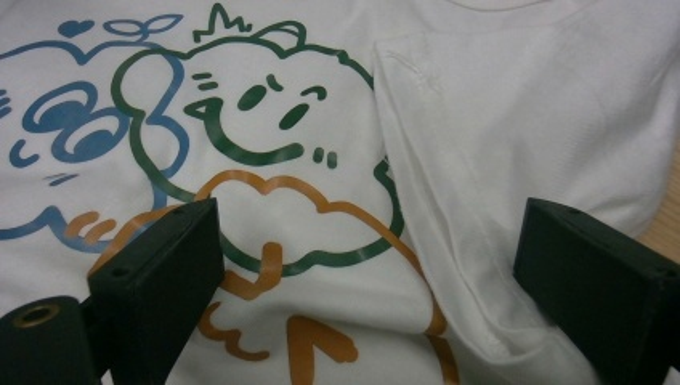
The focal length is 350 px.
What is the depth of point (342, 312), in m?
0.08
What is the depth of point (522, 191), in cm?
9.6
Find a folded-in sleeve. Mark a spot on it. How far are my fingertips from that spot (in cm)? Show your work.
Where the fingertips would meet: pixel (366, 212), depth: about 11.2 cm
Folded-in sleeve: pixel (449, 241), depth: about 8.9 cm
Ahead = object depth - fingertip depth = 8.9 - 11.2 = -2.3 cm
Right of the fingertips: about 1.9 cm
Down from the fingertips: about 0.6 cm
Straight-line distance = sqrt(ahead^2 + right^2 + down^2) = sqrt((-2.3)^2 + 1.9^2 + 0.6^2) = 3.0 cm
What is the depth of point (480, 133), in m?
0.10
